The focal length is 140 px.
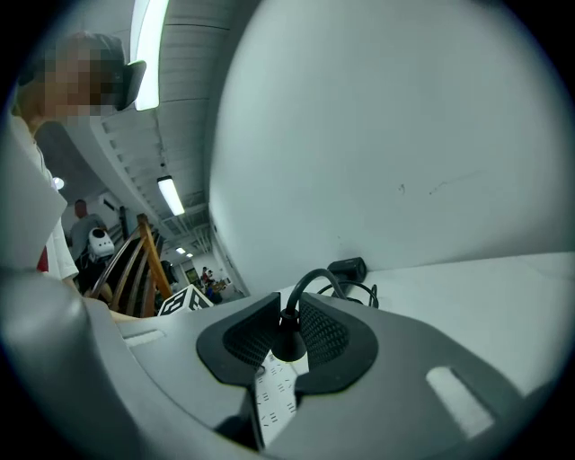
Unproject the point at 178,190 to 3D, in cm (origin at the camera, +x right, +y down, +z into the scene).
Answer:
(-219.9, -74.9, 220.5)

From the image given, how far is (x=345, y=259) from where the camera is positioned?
461 mm

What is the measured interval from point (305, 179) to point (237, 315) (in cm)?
47.7

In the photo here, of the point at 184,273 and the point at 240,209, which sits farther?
the point at 184,273

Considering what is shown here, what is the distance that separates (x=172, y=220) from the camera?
2.873 meters

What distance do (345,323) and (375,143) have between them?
372mm

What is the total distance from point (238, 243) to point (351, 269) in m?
1.497

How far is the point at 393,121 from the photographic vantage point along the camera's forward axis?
21.1cm

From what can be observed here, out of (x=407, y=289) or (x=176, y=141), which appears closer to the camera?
(x=407, y=289)

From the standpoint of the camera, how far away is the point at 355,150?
1.011ft

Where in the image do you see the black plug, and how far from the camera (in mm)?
(287, 344), 95 mm

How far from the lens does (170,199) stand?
182.7 centimetres

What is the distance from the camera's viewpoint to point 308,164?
1.443 feet

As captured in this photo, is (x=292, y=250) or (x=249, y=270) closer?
(x=292, y=250)

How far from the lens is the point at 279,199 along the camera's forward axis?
2.114 feet

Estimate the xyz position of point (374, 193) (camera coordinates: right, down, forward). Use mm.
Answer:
(221, -91, 314)

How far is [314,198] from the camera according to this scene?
0.474m

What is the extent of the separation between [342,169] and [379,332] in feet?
1.296
